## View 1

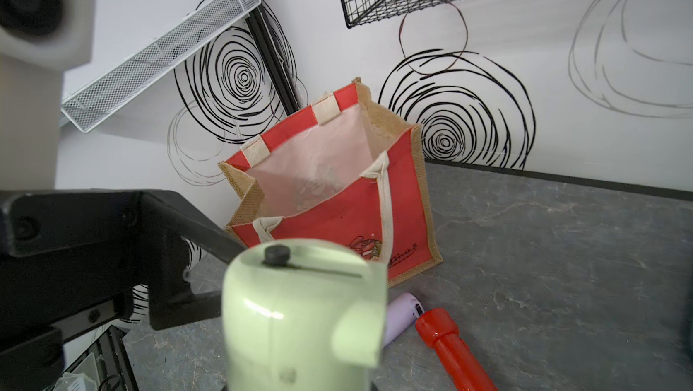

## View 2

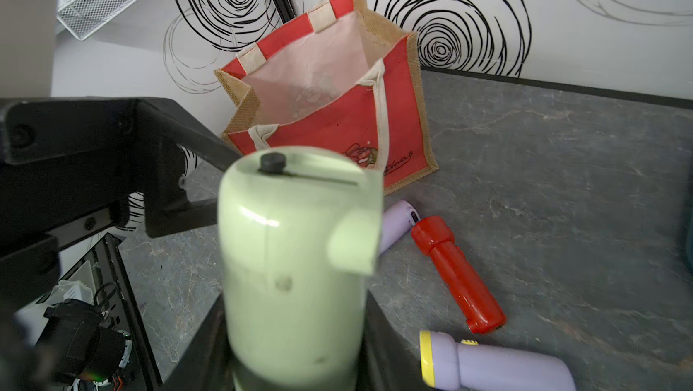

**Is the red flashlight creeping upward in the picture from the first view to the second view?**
yes

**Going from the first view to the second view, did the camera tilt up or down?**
down

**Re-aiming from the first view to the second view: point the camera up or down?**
down

